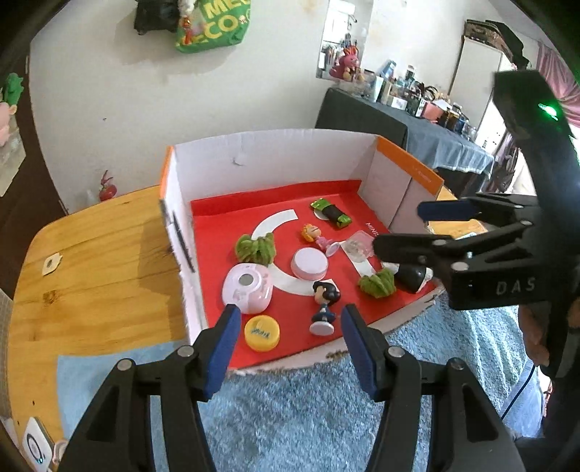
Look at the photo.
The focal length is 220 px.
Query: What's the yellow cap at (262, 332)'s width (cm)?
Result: To grasp the yellow cap at (262, 332), the gripper must open about 3.2 cm.
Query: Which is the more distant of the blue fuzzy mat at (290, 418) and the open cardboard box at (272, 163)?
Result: Measured from the camera, the farther of the blue fuzzy mat at (290, 418) and the open cardboard box at (272, 163) is the open cardboard box.
